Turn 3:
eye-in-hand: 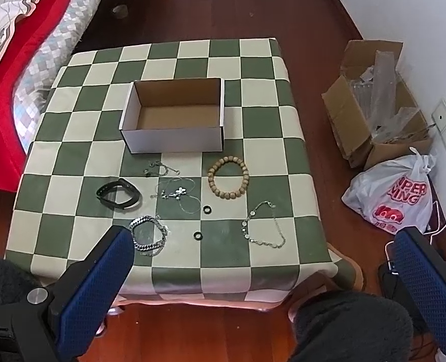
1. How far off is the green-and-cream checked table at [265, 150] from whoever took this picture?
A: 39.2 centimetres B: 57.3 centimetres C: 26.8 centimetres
B
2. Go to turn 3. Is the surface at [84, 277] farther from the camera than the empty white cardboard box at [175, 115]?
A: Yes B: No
B
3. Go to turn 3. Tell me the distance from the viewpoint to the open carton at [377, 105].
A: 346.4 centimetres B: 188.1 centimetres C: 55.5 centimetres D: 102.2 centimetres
D
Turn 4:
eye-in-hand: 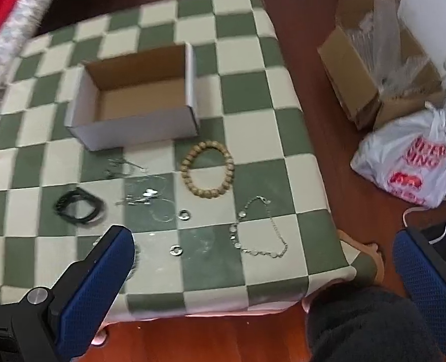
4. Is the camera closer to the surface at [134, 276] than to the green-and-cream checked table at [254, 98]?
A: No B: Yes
B
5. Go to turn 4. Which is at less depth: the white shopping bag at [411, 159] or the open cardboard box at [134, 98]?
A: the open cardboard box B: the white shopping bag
A
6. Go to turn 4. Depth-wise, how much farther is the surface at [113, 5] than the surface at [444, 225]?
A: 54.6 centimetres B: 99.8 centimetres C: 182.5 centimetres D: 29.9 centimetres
A
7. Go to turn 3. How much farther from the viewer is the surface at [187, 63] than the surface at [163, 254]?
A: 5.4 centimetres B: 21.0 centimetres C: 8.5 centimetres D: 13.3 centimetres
B
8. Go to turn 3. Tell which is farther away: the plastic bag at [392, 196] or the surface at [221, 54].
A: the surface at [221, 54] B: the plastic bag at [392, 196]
B
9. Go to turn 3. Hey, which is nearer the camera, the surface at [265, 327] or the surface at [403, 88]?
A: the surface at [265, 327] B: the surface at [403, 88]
A
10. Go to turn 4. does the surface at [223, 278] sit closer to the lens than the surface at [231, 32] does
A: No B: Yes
B
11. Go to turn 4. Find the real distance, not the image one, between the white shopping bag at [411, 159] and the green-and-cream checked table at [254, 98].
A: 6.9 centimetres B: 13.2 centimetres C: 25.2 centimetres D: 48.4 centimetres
D
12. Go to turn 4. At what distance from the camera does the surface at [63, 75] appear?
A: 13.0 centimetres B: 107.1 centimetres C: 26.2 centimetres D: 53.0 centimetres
D
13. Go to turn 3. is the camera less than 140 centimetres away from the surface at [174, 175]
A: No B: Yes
B
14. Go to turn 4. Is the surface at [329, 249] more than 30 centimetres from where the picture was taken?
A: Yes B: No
A
